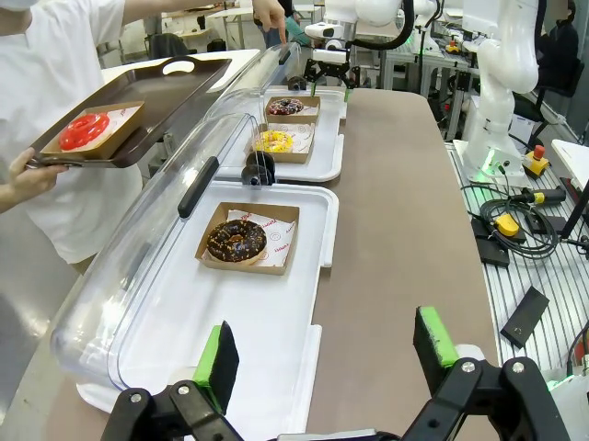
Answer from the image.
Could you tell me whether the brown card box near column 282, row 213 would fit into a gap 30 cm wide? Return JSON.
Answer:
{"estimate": true}
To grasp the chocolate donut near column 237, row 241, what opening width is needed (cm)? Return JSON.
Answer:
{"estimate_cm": 9.0}
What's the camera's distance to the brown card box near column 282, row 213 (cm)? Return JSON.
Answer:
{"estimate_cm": 56.1}
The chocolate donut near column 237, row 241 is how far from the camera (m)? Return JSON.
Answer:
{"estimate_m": 0.511}
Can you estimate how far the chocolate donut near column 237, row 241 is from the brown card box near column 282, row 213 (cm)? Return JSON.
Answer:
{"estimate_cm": 9.5}
